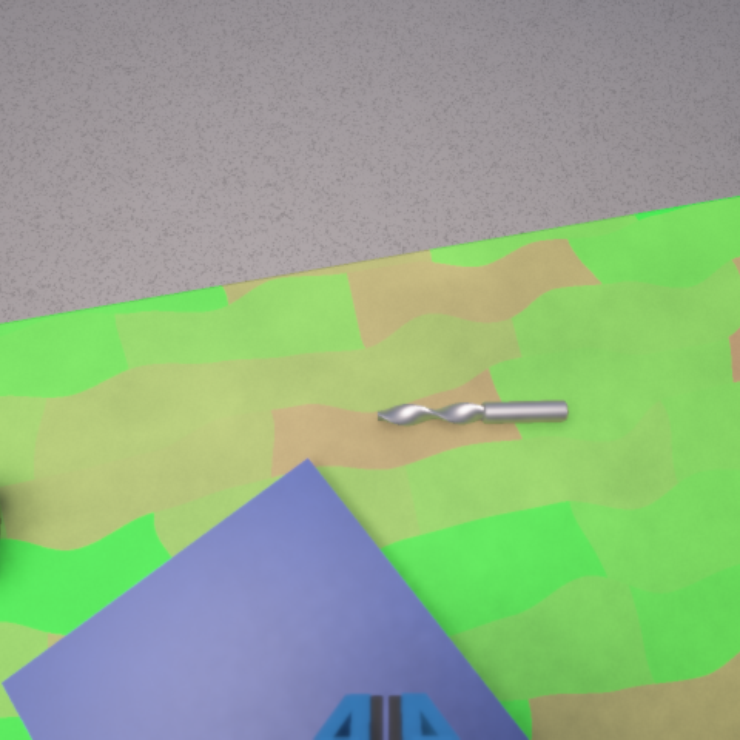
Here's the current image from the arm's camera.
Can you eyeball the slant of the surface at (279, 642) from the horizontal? 0°
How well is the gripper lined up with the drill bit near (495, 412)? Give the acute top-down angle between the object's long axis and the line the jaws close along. 2°
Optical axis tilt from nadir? 25°
